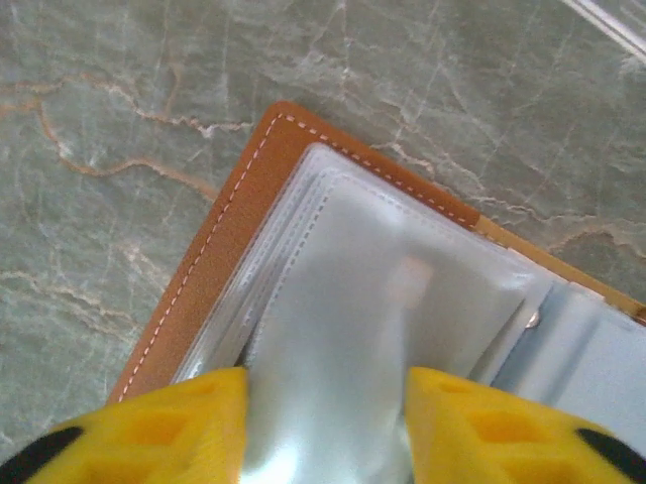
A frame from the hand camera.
Question: What's the approach distance from the fingertips to the card holder at (227, 252), in centimetres? Round it.
Answer: 2 centimeters

Question: Does the credit cards at (394, 313) lie on the left-hand or right-hand side of the gripper?
Answer: right

Question: how much do we translate the arm in the plane normal to the approach direction to target the card holder at (227, 252)
Give it in centimetres. Round it.
Answer: 3 centimeters to the left, 2 centimeters up

Question: Camera frame question: should the TCP go up or down to point at the credit cards at (394, 313)?
Answer: up

